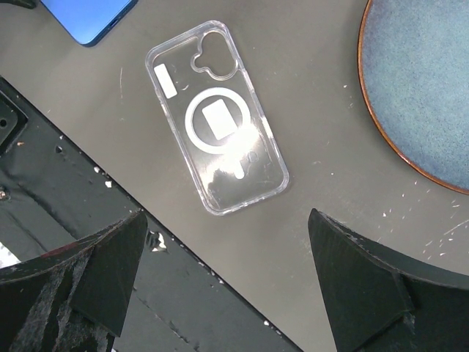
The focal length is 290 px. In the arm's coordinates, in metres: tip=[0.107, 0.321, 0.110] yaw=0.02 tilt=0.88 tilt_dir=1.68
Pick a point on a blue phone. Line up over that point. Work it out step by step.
Blue phone: pixel (86, 18)
Going straight down, the gripper lands at: (240, 203)
Error right in the image ≈ -0.134 m
Error up in the image ≈ 0.158 m
Image right, in the arm's axes = (cos(yaw), sin(yaw)) = (cos(0.02), sin(0.02)) = (1.000, 0.020)
Image up, in the arm's axes = (-sin(yaw), cos(yaw)) = (-0.020, 1.000)
Move = error right × image right + error up × image up = -0.134 × (1.000, 0.020) + 0.158 × (-0.020, 1.000) = (-0.137, 0.155) m
Target = tip + move = (0.107, 0.321) + (-0.137, 0.155) = (-0.030, 0.476) m
Length of the move = √((-0.137)² + 0.155²) = 0.207 m
Lined up before moving (within 0.02 m)? 0.207 ≥ 0.02, so no
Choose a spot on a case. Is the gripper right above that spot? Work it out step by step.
Case: pixel (217, 120)
Going straight down, the gripper lands at: (240, 203)
Error right in the image ≈ -0.020 m
Error up in the image ≈ 0.070 m
Image right, in the arm's axes = (cos(yaw), sin(yaw)) = (cos(0.02), sin(0.02)) = (1.000, 0.020)
Image up, in the arm's axes = (-sin(yaw), cos(yaw)) = (-0.020, 1.000)
Move = error right × image right + error up × image up = -0.020 × (1.000, 0.020) + 0.070 × (-0.020, 1.000) = (-0.021, 0.070) m
Target = tip + move = (0.107, 0.321) + (-0.021, 0.070) = (0.086, 0.391) m
Length of the move = √((-0.021)² + 0.070²) = 0.073 m
Lined up (within 0.02 m)? 0.073 ≥ 0.02, so no
